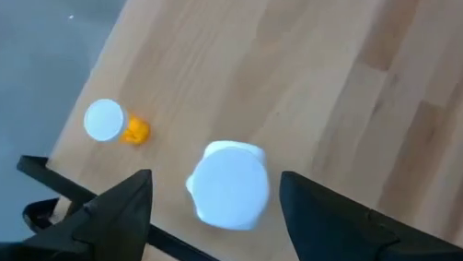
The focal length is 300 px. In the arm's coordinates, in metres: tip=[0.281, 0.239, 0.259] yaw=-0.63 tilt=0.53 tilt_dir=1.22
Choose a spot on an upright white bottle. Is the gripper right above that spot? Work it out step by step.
Upright white bottle: at (229, 184)
Where the gripper would land: (229, 184)
Gap right in the image ≈ 0.000 m
Gap up in the image ≈ 0.000 m
Image right, in the arm's axes = (cos(yaw), sin(yaw)) = (cos(-0.63), sin(-0.63)) = (0.808, -0.589)
Image up, in the arm's axes = (-sin(yaw), cos(yaw)) = (0.589, 0.808)
Move = gap right × image right + gap up × image up = 0.000 × (0.808, -0.589) + 0.000 × (0.589, 0.808) = (0.000, 0.000) m
New position = tip + move = (0.281, 0.239) + (0.000, 0.000) = (0.281, 0.239) m
Length of the move = √(0.000² + 0.000²) = 0.000 m
Lined up (within 0.02 m)? 0.000 < 0.02, so yes
